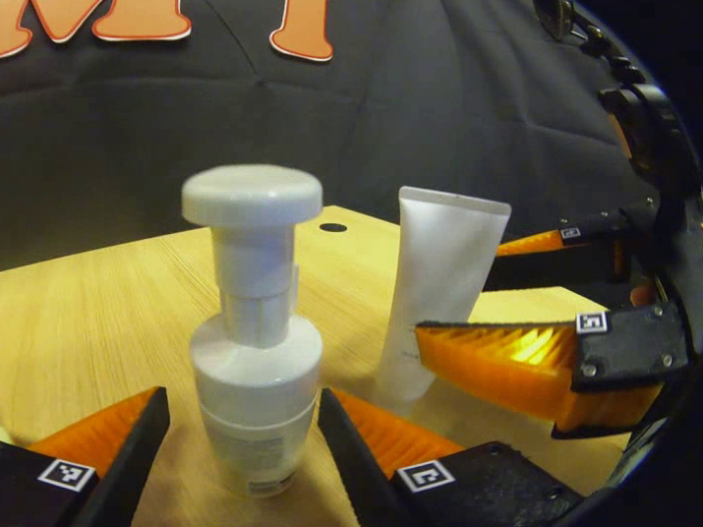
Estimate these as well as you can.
Of the point at (271, 130) and the white pump bottle seen at (256, 332), the shallower in depth is the white pump bottle seen at (256, 332).
Between the wooden table seen at (59, 322) and the white pump bottle seen at (256, 332), the distance is 317 mm.
In this image, the depth of the wooden table seen at (59, 322) is roughly 226 mm.
From where the picture was taken, the point at (39, 340) is about 193 mm away.
A string stretched from the point at (271, 130) to the point at (231, 484) would measure 612 mm.
